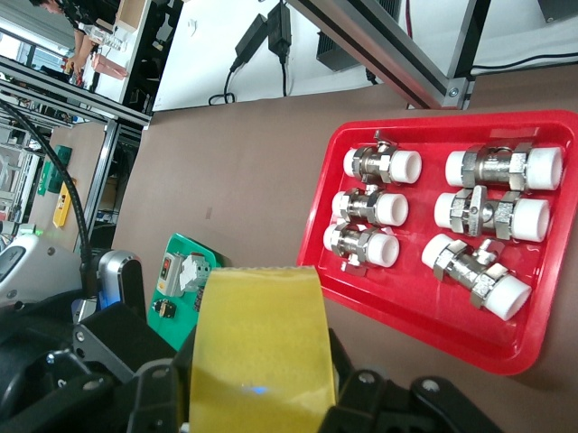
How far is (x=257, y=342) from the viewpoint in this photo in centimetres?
12.7

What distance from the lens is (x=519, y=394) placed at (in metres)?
0.337

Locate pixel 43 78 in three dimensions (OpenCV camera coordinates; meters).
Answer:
(-0.774, -0.438, 1.082)

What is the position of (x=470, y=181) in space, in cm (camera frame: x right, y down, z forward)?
(19.0, -3.9, 36.9)

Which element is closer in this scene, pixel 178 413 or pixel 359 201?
pixel 178 413

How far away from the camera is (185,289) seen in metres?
0.794

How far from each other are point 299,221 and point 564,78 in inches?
15.79

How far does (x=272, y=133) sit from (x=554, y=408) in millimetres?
611

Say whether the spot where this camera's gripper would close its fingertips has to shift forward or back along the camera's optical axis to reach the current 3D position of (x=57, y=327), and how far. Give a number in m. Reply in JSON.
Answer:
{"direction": "forward", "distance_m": 0.059}

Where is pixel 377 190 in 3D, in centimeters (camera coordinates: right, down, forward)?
(11.3, -3.6, 46.0)

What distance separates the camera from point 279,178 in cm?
68.2

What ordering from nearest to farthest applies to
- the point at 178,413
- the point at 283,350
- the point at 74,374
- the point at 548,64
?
the point at 178,413 → the point at 283,350 → the point at 74,374 → the point at 548,64

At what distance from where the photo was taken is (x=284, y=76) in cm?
74.4

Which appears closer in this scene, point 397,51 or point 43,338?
point 43,338

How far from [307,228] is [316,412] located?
17.41 inches

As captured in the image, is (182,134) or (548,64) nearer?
(548,64)

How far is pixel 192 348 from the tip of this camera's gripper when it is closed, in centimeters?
3.9

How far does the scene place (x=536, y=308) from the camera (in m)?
0.318

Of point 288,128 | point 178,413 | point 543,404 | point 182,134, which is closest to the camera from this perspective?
point 178,413

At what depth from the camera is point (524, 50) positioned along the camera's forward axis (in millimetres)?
398

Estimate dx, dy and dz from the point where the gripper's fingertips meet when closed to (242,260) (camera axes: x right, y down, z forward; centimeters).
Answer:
(-8.9, 2.7, 55.2)

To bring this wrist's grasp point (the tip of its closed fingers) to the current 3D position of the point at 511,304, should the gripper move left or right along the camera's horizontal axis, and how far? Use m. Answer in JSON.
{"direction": "right", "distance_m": 0.215}

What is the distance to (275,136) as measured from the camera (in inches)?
28.38

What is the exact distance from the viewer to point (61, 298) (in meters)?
0.254

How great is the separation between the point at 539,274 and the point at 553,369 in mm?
89

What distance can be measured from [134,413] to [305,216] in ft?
1.715

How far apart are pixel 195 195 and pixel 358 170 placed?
0.567 m
